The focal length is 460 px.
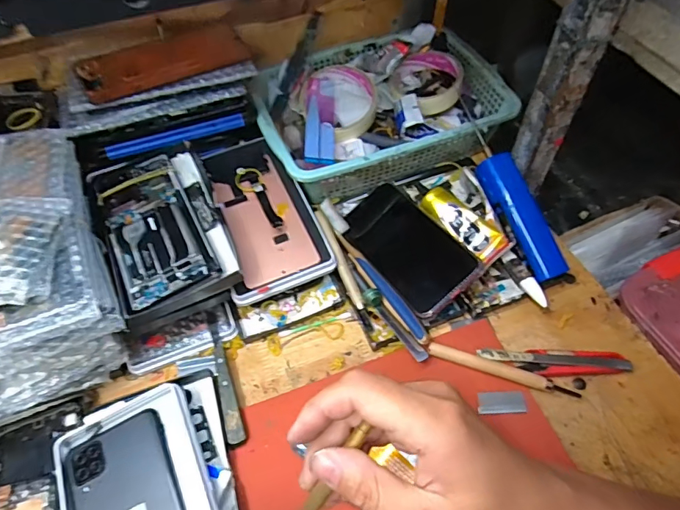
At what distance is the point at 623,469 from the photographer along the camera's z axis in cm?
35.7

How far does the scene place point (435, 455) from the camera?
0.206 meters

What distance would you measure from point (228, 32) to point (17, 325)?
0.335 meters

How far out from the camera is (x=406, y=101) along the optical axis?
1.695ft

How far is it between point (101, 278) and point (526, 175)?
0.391m

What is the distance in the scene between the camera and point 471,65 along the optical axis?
54.3 centimetres

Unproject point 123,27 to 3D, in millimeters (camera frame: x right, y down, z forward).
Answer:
(-215, -226, 459)

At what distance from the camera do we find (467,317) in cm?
44.1

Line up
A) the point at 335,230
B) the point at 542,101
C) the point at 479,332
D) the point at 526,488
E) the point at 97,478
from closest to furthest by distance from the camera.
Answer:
1. the point at 526,488
2. the point at 97,478
3. the point at 542,101
4. the point at 479,332
5. the point at 335,230

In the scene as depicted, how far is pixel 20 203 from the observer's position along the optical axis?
331mm

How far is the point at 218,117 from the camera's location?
1.563ft

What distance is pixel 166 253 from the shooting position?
391mm

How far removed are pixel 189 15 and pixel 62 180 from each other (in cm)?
21.8

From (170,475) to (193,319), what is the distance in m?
0.137

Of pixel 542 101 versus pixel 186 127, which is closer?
pixel 542 101

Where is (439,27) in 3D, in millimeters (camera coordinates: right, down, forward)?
(123, -281, 568)

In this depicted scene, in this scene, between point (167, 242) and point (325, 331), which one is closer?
point (167, 242)

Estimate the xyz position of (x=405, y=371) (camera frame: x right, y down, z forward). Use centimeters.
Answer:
(5.8, 10.2, 40.3)

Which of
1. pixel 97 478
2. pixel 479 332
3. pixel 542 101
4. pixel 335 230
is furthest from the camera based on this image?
pixel 335 230

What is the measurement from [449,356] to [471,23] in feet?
2.002

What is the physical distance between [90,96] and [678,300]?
60.6 cm

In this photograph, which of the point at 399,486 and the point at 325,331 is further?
the point at 325,331

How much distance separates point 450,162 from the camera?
0.526m
